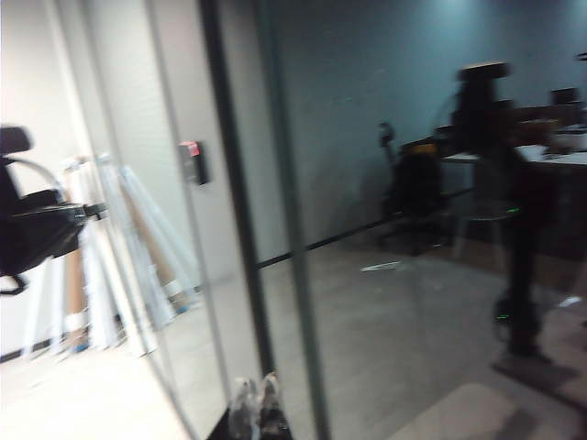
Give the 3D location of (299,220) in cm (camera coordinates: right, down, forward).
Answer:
(0.1, 0.4, 77.7)

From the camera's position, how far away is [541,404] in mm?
939

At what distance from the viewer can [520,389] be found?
0.997m

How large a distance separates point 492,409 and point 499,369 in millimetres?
153

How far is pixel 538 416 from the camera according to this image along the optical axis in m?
0.911

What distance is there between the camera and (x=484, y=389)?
1020mm

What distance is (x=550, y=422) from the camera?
35.06 inches

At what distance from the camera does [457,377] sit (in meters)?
1.079

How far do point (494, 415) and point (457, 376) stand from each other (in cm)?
15.4

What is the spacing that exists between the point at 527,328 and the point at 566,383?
14.5cm

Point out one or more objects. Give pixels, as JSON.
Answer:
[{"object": "glass", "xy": [413, 276]}, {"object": "similar post", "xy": [238, 182]}]

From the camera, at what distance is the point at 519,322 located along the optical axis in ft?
3.460

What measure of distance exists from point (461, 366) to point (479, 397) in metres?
0.125

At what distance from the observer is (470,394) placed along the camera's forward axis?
1008mm

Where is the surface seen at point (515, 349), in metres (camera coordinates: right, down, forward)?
(0.558, 0.339, 1.083)
